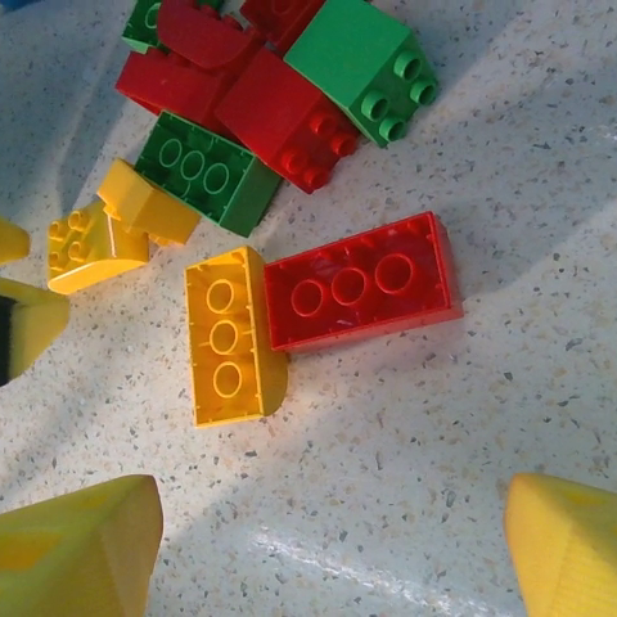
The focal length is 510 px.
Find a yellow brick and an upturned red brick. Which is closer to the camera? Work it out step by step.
Yellow brick: at (226, 337), depth ≈ 19.0 cm
Upturned red brick: at (361, 283), depth ≈ 16.9 cm
Comparison: 16.9 < 19.0
Closer: upturned red brick
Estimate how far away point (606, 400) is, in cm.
14.5
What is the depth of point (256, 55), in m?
0.189
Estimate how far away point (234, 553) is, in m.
0.197
